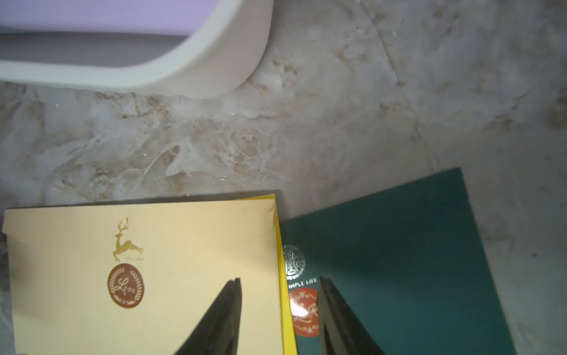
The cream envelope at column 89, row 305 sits 16.9 centimeters from the gripper's fingertips.
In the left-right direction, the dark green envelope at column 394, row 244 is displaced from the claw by 6.9 centimeters right.
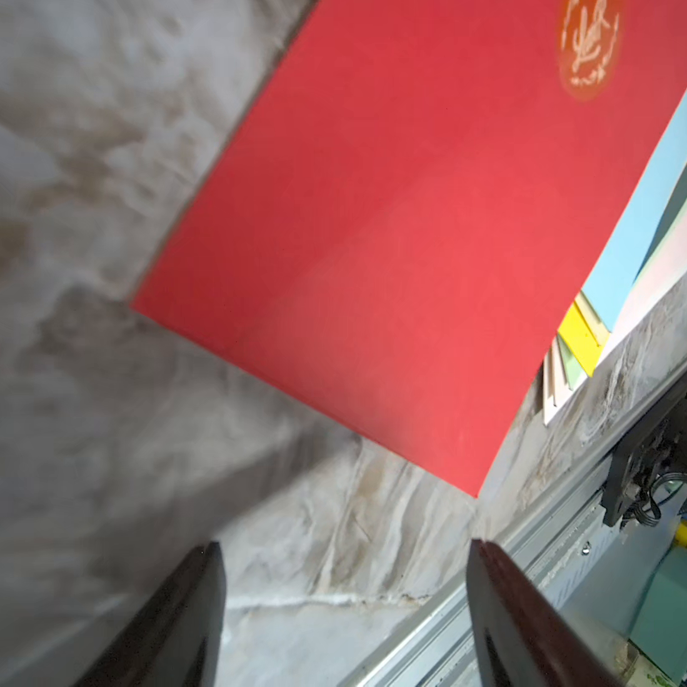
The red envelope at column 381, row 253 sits 6.6 centimeters from the gripper's fingertips.
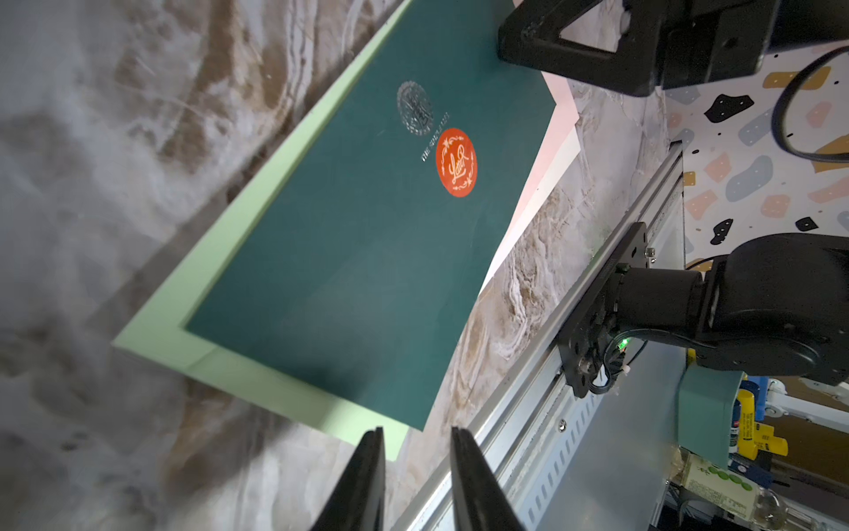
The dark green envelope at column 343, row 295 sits 5.6 centimeters from the gripper's fingertips.
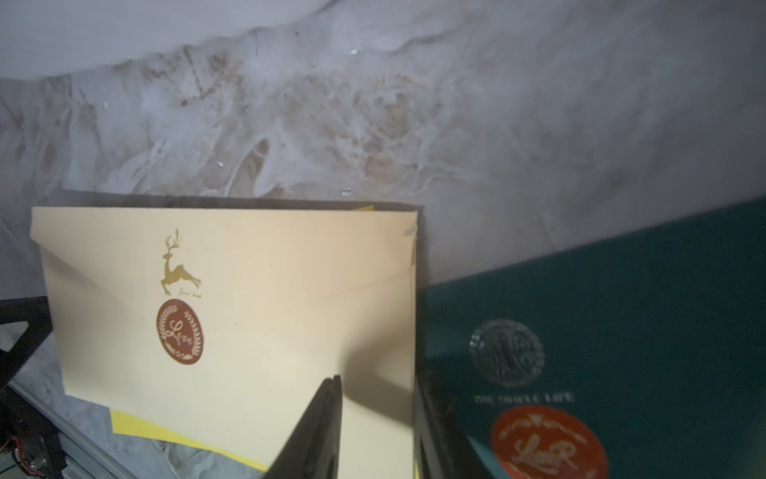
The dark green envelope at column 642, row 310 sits 7.9 centimeters from the gripper's fingertips.
